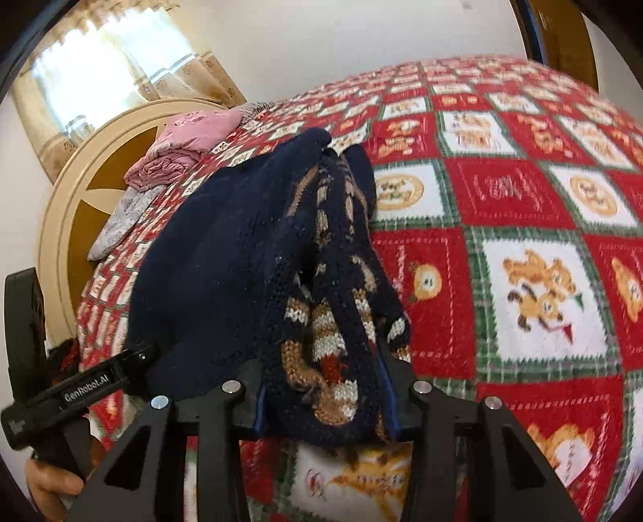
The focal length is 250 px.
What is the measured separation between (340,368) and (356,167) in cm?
18.1

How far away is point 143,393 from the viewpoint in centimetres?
14.7

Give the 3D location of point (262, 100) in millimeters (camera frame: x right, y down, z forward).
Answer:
(-509, -1495, 1649)

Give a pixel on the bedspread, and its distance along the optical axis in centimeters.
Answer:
(523, 200), 13.4 centimeters

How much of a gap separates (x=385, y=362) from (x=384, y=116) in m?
0.379

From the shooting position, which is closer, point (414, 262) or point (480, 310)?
point (480, 310)

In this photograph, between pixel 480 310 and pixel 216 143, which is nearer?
pixel 480 310

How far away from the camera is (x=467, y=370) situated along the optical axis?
0.096 metres

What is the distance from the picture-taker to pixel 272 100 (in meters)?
1.652

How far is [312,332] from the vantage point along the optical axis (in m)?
0.101

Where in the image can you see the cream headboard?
(80, 192)

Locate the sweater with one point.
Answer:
[209,261]

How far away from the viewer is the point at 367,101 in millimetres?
419

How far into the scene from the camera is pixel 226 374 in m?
0.129

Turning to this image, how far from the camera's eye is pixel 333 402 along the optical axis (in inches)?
3.36

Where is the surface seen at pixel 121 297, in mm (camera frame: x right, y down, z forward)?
(-364, 37, 336)

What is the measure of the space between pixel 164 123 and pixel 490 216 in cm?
168.3

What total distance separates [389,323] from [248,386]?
0.070 m

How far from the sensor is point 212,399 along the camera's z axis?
2.72 inches

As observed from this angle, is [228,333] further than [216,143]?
No
